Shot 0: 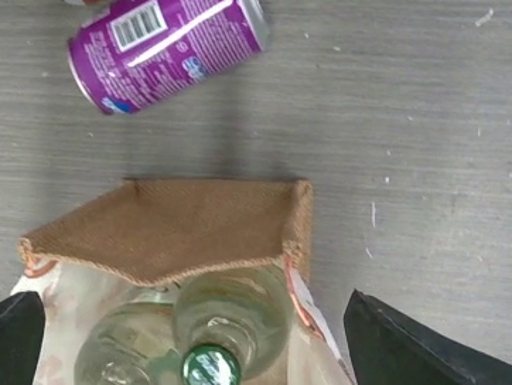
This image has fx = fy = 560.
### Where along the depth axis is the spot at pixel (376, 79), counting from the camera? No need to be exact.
373 mm

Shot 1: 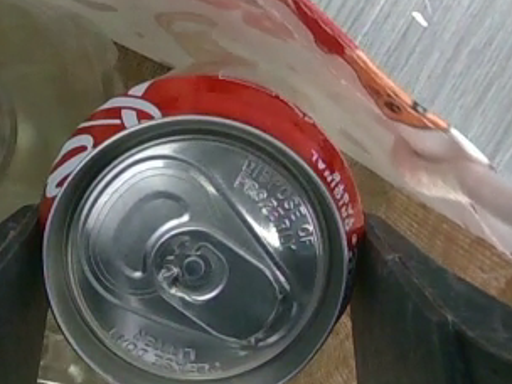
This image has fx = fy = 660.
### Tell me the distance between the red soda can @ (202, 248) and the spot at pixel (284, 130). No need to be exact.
25 mm

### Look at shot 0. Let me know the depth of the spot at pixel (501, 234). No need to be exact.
379 mm

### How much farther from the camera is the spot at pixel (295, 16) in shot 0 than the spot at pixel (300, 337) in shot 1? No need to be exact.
253 mm

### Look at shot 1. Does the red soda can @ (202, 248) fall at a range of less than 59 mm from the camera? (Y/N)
N

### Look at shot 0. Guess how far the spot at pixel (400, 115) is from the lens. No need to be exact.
375 mm

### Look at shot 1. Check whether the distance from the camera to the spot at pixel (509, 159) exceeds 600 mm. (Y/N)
N

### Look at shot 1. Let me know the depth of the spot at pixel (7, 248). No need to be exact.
113 mm

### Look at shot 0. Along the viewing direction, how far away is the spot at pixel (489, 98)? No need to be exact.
369 mm

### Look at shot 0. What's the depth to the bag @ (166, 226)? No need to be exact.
324 mm

